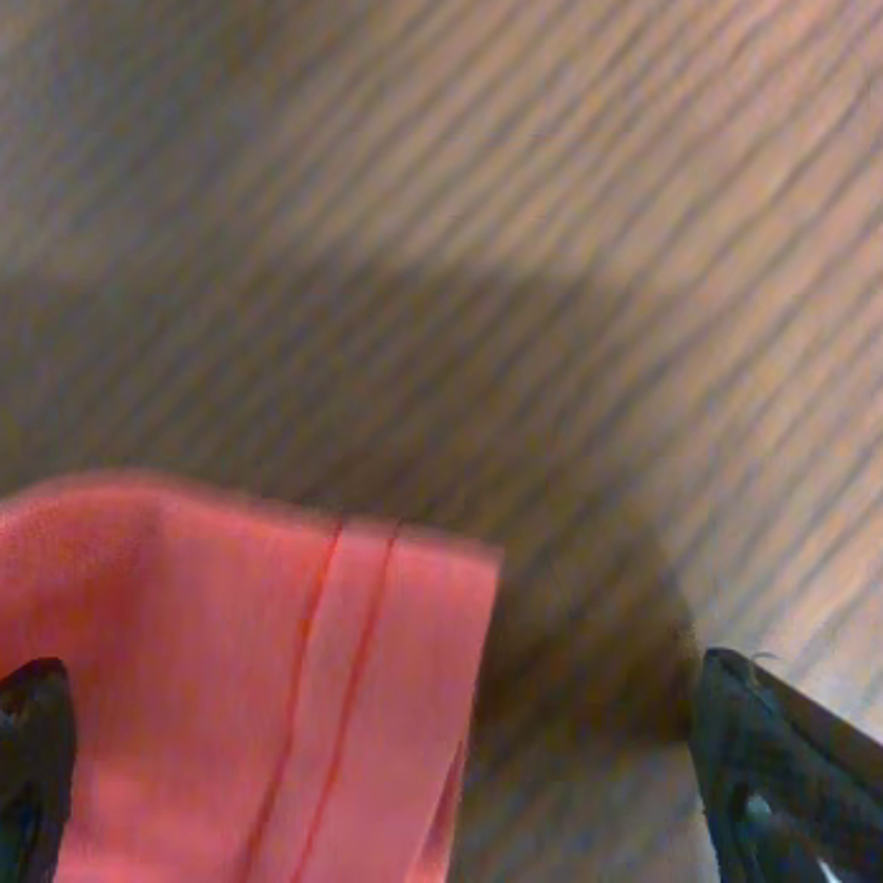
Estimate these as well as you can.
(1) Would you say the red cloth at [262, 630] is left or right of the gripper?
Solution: left
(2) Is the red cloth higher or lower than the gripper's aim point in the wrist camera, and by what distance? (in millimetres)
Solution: 8 millimeters up
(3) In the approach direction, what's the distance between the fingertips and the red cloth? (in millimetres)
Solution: about 7 millimeters
